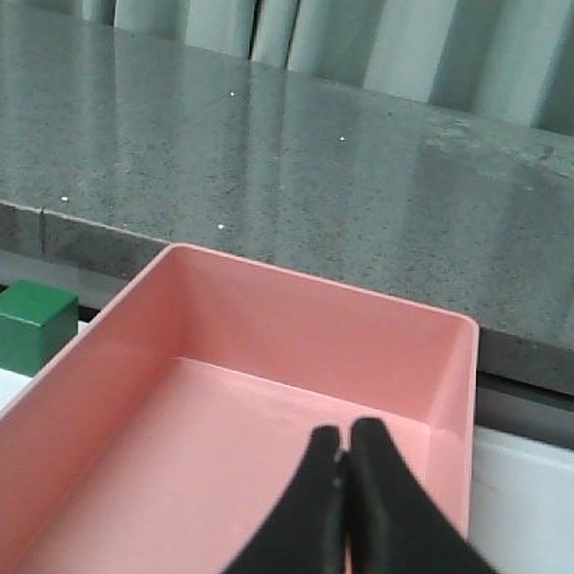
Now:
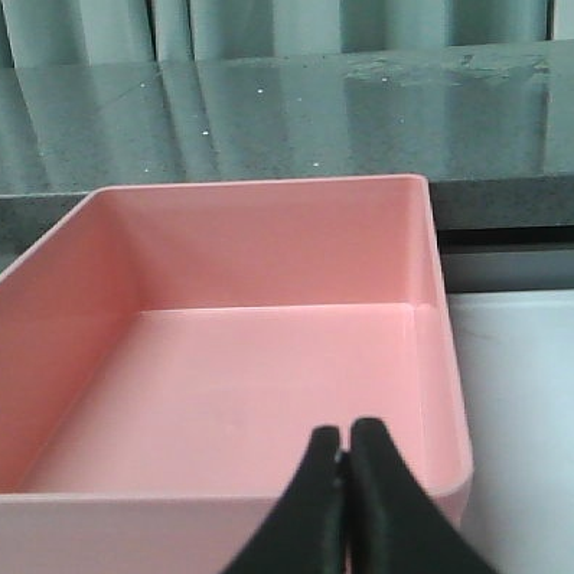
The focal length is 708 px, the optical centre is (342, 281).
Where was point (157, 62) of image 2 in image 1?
[251, 63]
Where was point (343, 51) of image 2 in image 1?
[431, 101]
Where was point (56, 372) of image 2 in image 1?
[95, 427]
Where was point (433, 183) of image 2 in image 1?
[483, 330]
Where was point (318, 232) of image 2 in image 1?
[363, 340]
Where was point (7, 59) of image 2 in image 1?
[109, 12]
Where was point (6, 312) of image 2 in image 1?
[68, 377]
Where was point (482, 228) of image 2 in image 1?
[516, 378]
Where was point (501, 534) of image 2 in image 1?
out of view
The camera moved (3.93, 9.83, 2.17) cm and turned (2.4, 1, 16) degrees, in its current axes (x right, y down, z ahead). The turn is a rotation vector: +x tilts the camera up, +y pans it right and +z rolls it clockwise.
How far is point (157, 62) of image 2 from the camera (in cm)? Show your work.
In image 1: (251, 63)
Lens distortion: small
Without the rotation = (251, 63) rotated by (-2.4, -1, -16) degrees = (188, 129)
Parallax in y = 129 - 62 = 67 px
Pixels from centre = 129 - 281 = -152 px
Depth = (focal length · move down - pixels from centre · move ahead) / parallax = (708 · 9.83 - (-152) · 2.17) / 67 = (6959.64 - (-329.84)) / 67 = 7289.48 / 67 = 108.8 cm
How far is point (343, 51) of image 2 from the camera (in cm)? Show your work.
In image 1: (431, 101)
Lens distortion: small
Without the rotation = (431, 101) rotated by (-2.4, -1, -16) degrees = (369, 117)
Parallax in y = 117 - 51 = 66 px
Pixels from centre = 117 - 281 = -164 px
Depth = (focal length · move down - pixels from centre · move ahead) / parallax = (708 · 9.83 - (-164) · 2.17) / 66 = (6959.64 - (-355.88)) / 66 = 7315.52 / 66 = 110.8 cm
